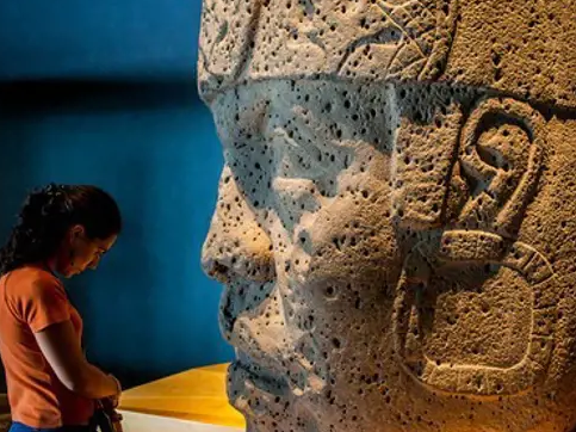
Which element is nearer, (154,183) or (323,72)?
(323,72)

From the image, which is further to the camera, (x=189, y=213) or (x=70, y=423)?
(x=189, y=213)

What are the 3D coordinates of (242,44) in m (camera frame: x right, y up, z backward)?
(-0.11, 0.40, -2.20)

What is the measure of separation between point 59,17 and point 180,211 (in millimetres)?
959

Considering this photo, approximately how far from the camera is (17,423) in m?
2.01

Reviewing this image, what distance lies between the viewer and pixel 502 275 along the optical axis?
6.88 ft

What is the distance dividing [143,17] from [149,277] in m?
1.11

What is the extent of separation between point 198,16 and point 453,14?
226cm

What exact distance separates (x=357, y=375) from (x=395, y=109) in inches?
23.0

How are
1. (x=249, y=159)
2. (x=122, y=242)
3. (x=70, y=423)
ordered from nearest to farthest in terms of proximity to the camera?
(x=70, y=423)
(x=249, y=159)
(x=122, y=242)

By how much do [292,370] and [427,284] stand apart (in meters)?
0.38

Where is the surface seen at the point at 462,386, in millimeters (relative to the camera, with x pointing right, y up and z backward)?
(384, -375, -2093)

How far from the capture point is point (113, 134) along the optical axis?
4.00 meters

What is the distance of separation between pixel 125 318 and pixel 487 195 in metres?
2.36

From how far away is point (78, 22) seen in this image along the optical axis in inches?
156

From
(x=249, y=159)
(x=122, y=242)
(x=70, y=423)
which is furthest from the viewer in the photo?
(x=122, y=242)

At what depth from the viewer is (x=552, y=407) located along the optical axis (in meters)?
2.19

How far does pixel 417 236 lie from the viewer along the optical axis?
2058mm

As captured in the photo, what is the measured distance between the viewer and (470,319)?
210cm

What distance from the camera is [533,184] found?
6.88 feet

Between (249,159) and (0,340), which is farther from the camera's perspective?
(249,159)

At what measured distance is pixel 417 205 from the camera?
2.01 metres

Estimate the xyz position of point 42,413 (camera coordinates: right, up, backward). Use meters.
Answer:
(-0.51, -0.41, -1.97)
